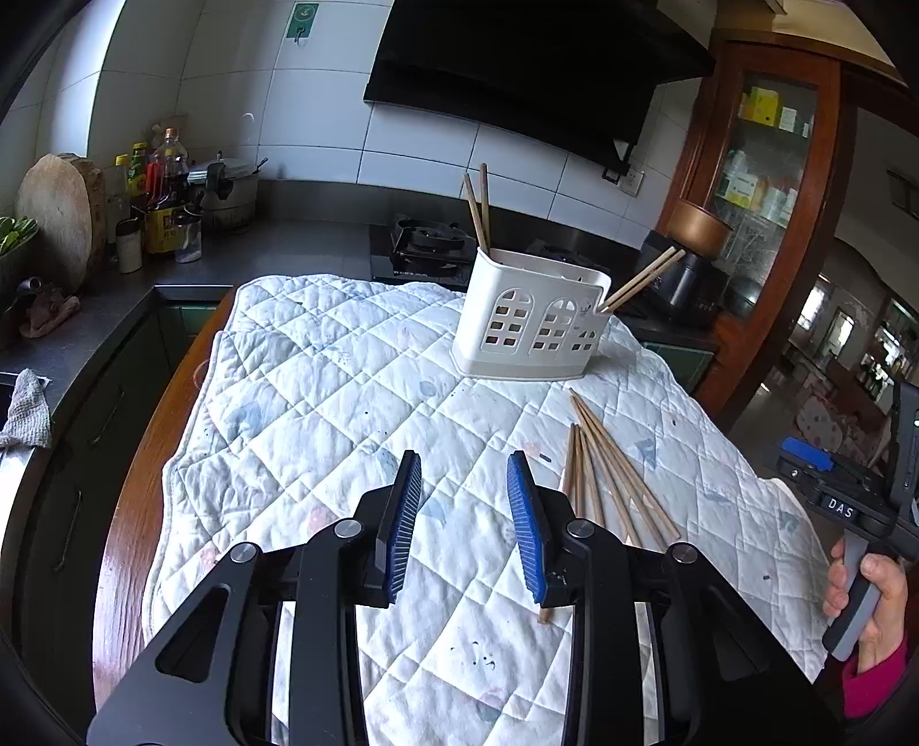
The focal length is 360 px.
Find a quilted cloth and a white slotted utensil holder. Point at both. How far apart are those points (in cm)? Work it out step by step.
Quilted cloth: at (322, 391), depth ≈ 34.3 cm
White slotted utensil holder: at (535, 322), depth ≈ 39.8 cm
Difference in the image plane ≈ 23.9 cm
Depth difference = 39.8 − 34.3 = 5.5 cm
Total distance = √(difference in the image plane² + depth difference²) = √(23.9² + 5.5²) = 24.5 cm
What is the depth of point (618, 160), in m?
0.991
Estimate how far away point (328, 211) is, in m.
0.931
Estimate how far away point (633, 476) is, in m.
0.344
